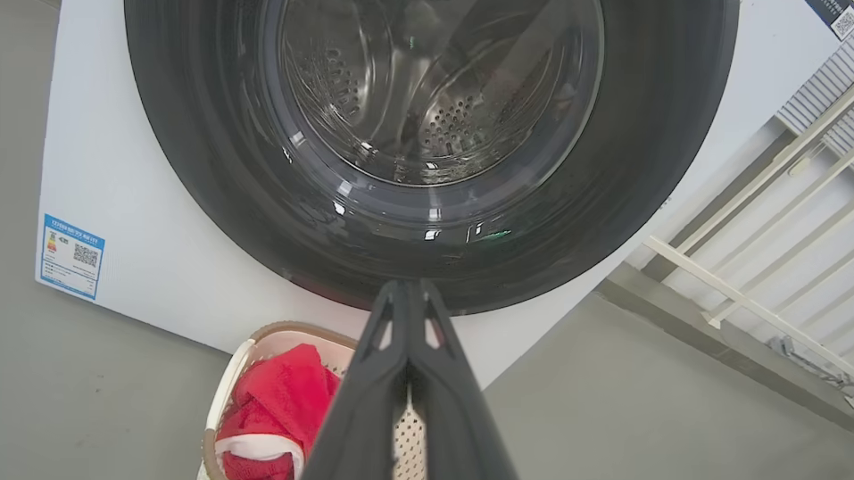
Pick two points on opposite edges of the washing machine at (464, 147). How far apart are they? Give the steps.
True size ≈ 69.4 cm
Edge pixels: (45, 147), (739, 147)
Size in pixels = 739 - 45 = 694 px
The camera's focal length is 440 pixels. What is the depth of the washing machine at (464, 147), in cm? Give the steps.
Depth = focal length · true size / size in pixels = 440 · 69.4 / 694 = 44.0 cm
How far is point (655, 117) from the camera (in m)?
0.37
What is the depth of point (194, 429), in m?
0.50
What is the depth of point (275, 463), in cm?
41.6
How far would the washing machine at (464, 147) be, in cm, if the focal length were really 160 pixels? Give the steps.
Depth = focal length · true size / size in pixels = 160 · 69.4 / 694 = 16.0 cm
